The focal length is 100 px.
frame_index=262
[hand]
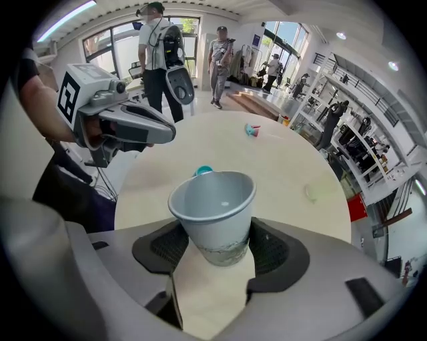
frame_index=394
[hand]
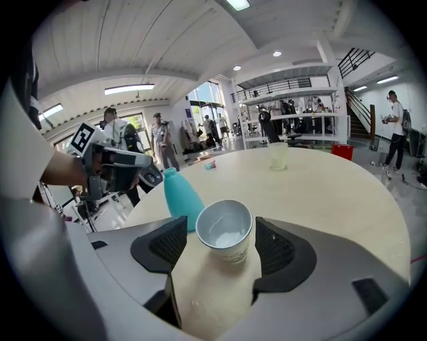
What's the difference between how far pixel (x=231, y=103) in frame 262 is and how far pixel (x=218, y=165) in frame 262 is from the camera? 223.3 cm
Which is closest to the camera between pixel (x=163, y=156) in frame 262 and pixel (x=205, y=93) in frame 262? pixel (x=163, y=156) in frame 262
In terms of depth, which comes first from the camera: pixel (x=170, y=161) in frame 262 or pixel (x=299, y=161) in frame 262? pixel (x=170, y=161) in frame 262
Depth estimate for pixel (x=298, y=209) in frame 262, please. 26.0 cm
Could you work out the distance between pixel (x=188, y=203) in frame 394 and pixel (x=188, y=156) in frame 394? 463.8 cm
